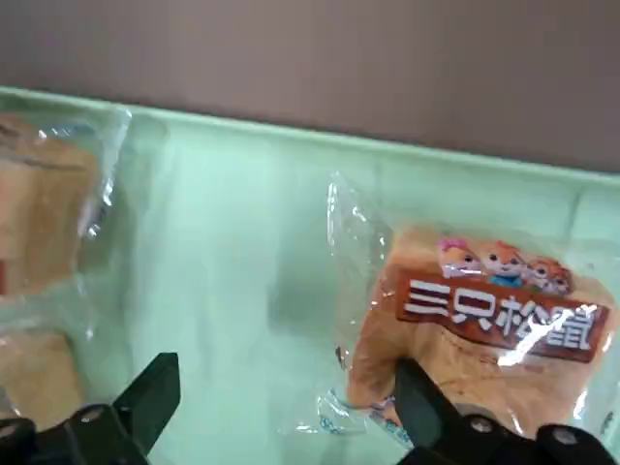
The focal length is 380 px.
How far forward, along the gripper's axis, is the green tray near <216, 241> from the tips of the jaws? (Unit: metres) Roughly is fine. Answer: About 0.03 metres
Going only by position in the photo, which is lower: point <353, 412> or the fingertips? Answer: Point <353, 412>
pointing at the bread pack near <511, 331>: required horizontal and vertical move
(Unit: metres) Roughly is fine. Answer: 0.08 metres to the right, 0.02 metres up
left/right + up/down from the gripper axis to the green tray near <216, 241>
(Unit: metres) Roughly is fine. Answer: 0.04 metres to the left, 0.04 metres up
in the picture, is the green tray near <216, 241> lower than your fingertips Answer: No
